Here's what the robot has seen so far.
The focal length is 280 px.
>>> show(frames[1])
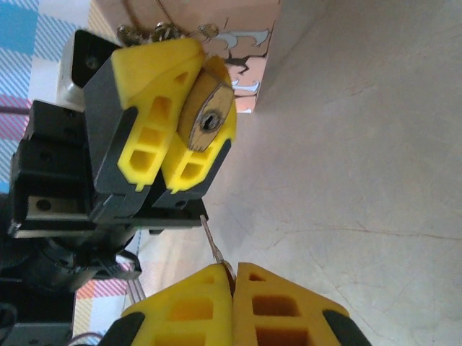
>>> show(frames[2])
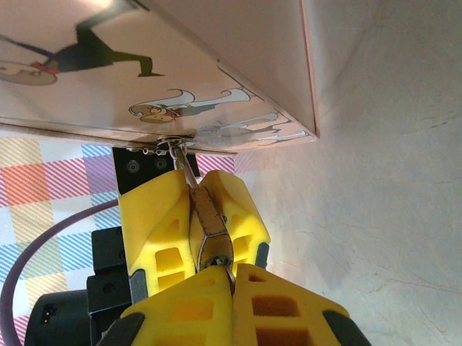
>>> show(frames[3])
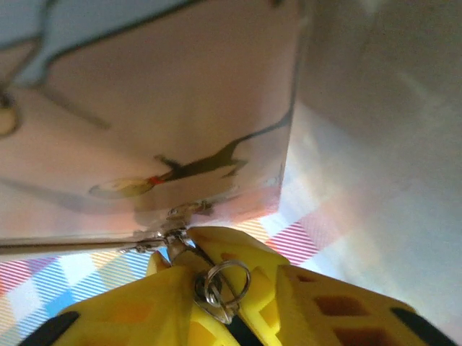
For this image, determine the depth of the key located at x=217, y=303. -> I'd estimate 96 mm.
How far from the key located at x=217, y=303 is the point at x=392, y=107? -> approx 93 mm
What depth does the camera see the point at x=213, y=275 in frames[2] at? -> The point at x=213, y=275 in frames[2] sits about 81 mm away.
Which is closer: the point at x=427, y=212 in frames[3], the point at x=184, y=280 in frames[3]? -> The point at x=184, y=280 in frames[3] is nearer the lens.
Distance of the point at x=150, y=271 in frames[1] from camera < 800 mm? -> yep
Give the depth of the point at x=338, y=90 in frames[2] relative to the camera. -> About 206 mm.
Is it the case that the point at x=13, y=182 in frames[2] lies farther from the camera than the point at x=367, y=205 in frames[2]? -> yep
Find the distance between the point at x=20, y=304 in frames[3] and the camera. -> Depth: 767 mm.
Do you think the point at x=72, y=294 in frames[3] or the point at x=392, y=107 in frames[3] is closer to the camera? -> The point at x=392, y=107 in frames[3], it seems.
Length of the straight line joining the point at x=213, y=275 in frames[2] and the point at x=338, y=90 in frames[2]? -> Roughly 176 mm.
